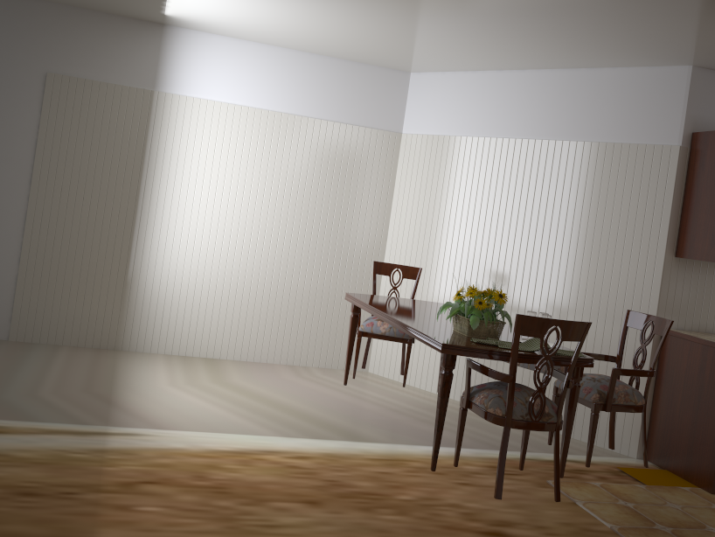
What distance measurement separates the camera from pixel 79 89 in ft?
18.1

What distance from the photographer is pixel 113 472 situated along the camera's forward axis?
3388 mm

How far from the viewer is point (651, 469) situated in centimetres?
468

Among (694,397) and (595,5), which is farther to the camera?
(694,397)

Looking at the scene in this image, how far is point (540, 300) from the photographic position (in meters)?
5.35

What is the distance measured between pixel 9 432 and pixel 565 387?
256cm

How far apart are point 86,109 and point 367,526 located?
3.77m

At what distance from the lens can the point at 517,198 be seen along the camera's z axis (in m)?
5.49

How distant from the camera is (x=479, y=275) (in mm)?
5676

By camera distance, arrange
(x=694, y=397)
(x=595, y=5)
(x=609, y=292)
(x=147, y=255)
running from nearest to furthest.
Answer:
1. (x=595, y=5)
2. (x=694, y=397)
3. (x=609, y=292)
4. (x=147, y=255)

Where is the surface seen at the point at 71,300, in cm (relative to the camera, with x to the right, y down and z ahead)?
(-209, 23, 565)

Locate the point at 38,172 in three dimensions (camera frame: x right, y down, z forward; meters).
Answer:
(-2.30, -0.69, 5.49)

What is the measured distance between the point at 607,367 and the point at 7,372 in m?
3.74

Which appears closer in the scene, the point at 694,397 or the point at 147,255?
the point at 694,397

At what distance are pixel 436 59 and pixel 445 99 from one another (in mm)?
470

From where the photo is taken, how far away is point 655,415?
15.9 ft

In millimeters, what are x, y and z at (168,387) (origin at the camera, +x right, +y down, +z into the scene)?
(-1193, 749, 4923)

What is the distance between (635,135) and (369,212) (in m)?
2.14

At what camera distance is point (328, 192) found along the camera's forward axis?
6.09 m

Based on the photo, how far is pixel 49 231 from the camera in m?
5.55

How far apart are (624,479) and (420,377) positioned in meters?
1.89

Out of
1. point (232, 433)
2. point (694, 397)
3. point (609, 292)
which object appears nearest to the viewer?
point (232, 433)

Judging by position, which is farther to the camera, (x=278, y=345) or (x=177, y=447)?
(x=278, y=345)
